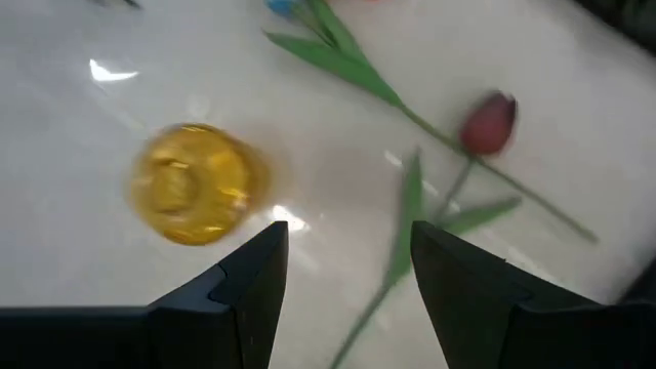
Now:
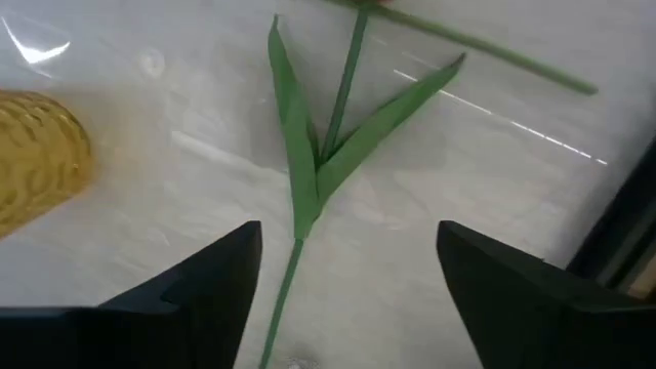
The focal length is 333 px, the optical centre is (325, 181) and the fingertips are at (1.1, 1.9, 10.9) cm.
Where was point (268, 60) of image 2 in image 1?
[406, 173]
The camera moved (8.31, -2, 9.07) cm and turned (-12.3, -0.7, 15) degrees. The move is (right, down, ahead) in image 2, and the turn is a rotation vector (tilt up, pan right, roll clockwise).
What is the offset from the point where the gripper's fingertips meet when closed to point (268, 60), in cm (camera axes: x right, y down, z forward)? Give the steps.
Match in image 1: (406, 173)
Lens distortion: small
Corrected for the turn = (406, 173) rotated by (12.3, 0.7, -15) degrees = (399, 78)
Parallax in x = 399 - 268 = 131 px
Pixels from centre = 399 - 325 = 74 px
Depth = (focal length * move right - pixels from centre * move ahead) / parallax = (333 * 8.31 - 74 * 9.07) / 131 = (2767.23 - 671.18) / 131 = 2096.05 / 131 = 16.0 cm
Right of the camera = (x - centre x) * depth / focal length = (268 - 325) * 16.0 / 333 = -2.7 cm
Down from the camera = (y - centre y) * depth / focal length = (60 - 181) * 16.0 / 333 = -5.8 cm
Offset = (right, down, depth) - fingertips = (-2.7, -5.8, 16.0) - (1.1, 1.9, 10.9) = (-3.8, -7.7, 5.1) cm
Would the fingertips close on that exact spot? no
